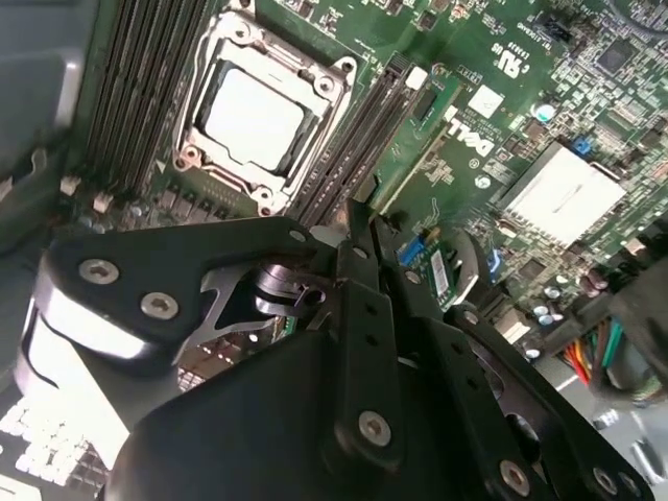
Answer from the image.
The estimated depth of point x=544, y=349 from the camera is 0.270 metres.
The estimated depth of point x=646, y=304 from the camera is 0.204 metres.
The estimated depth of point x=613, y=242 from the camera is 0.234 metres.
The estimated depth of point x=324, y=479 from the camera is 0.061 metres.
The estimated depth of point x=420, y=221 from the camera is 0.241 metres.
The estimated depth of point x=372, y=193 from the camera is 0.168 metres.
